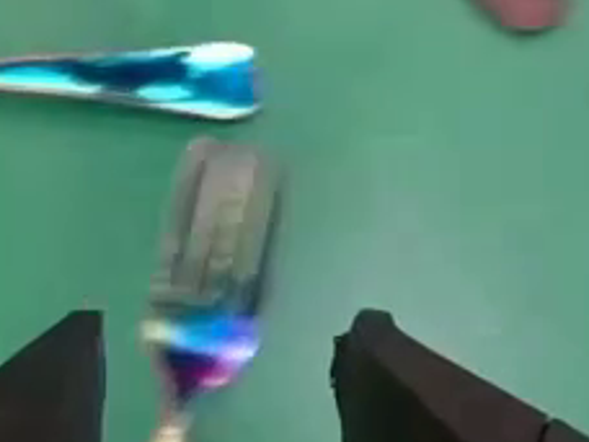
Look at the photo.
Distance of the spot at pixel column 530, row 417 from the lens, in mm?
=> 81 millimetres.
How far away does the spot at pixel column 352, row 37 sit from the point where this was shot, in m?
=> 0.228 metres.
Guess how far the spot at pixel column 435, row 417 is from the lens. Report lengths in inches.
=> 3.1 inches.
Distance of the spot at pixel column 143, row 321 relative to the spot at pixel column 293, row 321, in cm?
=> 3.5 centimetres.
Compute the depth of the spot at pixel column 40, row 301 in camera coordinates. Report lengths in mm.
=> 193 millimetres.
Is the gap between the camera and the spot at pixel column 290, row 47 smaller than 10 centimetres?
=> Nope.
